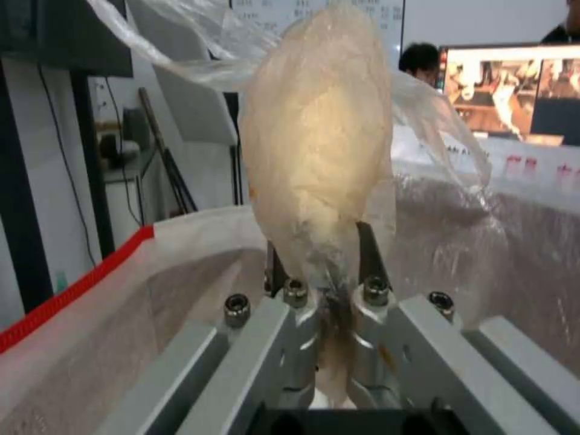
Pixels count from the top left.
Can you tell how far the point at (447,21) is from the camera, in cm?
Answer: The camera sees the point at (447,21) at a depth of 254.7 centimeters.
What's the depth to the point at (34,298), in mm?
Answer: Along the camera's viewing axis, the point at (34,298) is 626 millimeters out.
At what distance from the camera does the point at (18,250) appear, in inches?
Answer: Relative to the camera, the point at (18,250) sits at a depth of 23.3 inches.
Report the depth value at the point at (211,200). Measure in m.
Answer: In camera coordinates, the point at (211,200) has a depth of 2.652 meters.
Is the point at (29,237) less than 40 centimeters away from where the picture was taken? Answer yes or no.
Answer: No.
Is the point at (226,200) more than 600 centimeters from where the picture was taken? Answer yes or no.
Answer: No.
